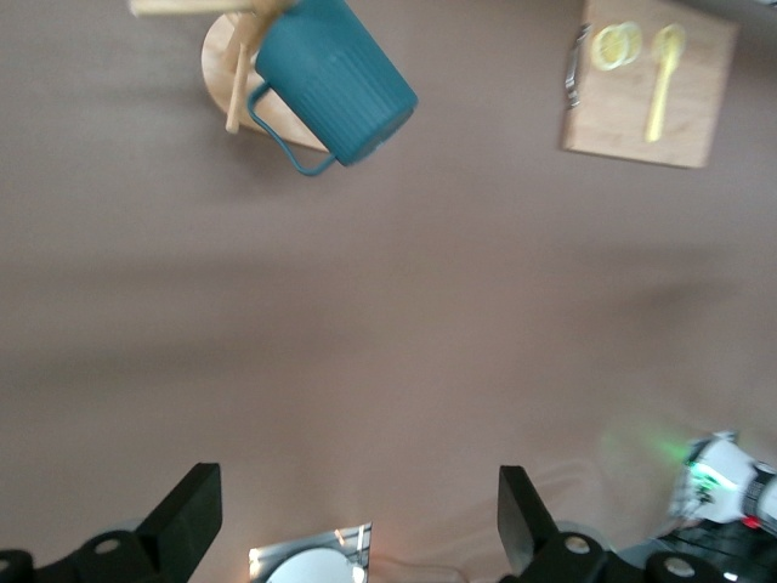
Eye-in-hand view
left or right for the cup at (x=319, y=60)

left

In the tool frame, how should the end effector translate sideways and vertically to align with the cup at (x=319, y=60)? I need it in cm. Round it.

4 left and 21 up

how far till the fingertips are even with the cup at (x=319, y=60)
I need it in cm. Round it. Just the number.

17

